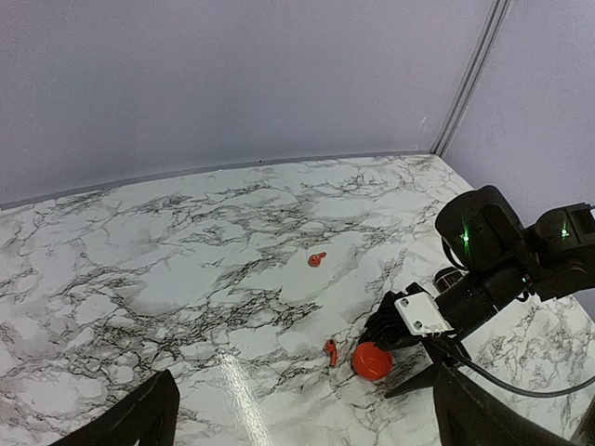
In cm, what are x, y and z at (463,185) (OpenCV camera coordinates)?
(41.0, -11.3, 72.9)

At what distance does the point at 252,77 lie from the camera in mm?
500

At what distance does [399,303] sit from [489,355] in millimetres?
257

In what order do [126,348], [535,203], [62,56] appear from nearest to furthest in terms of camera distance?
[126,348]
[62,56]
[535,203]

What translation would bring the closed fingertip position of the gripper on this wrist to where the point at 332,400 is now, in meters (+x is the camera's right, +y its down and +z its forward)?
(0.031, 0.135, 0.219)

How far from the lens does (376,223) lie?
0.54 meters

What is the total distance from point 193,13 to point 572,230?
0.56 metres

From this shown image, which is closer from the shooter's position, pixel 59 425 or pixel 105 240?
pixel 59 425

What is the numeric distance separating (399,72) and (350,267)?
45.7cm

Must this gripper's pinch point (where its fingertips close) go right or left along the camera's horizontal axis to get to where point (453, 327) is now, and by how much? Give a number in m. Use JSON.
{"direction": "right", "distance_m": 0.153}

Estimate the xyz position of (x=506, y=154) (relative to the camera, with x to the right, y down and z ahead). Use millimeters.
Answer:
(522, -193, 679)

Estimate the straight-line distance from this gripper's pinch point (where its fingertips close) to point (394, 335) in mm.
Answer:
179

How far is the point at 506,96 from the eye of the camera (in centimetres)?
63.6

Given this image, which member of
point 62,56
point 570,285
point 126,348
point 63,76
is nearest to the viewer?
point 570,285

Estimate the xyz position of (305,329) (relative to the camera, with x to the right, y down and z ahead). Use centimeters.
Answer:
(0.3, 12.2, 37.1)

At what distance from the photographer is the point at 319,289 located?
0.42m

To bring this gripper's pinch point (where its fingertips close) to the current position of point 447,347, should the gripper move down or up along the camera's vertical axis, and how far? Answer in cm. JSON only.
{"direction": "down", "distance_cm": 6.1}

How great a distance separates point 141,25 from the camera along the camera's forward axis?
35.6 centimetres

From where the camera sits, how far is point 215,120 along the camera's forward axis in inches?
20.78

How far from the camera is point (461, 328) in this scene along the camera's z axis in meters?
0.28

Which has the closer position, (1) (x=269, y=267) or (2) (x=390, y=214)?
(1) (x=269, y=267)

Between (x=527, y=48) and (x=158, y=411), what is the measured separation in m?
0.90

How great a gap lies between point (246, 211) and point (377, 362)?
306mm

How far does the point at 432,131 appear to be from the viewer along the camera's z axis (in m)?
0.80

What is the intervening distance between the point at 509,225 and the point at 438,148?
68.6 centimetres

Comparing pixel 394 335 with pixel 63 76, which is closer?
pixel 394 335

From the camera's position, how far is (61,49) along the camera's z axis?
0.32m
